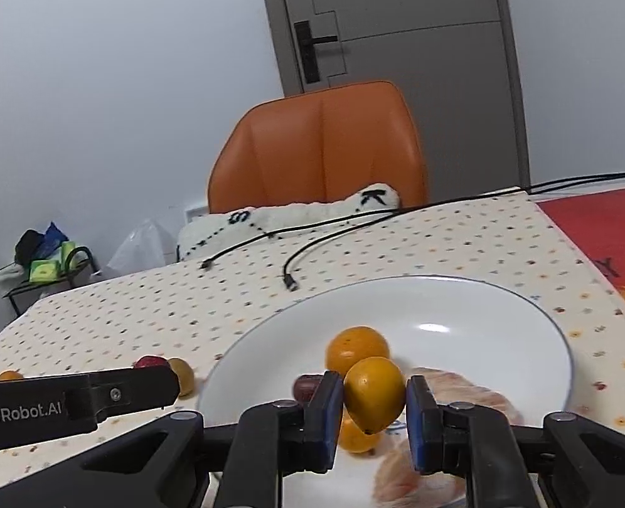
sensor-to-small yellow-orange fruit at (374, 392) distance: 12.6 cm
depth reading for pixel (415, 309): 31.4 cm
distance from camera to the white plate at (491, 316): 27.5 cm
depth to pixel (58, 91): 168.5 cm
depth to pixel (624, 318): 26.6 cm
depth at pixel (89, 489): 6.0 cm
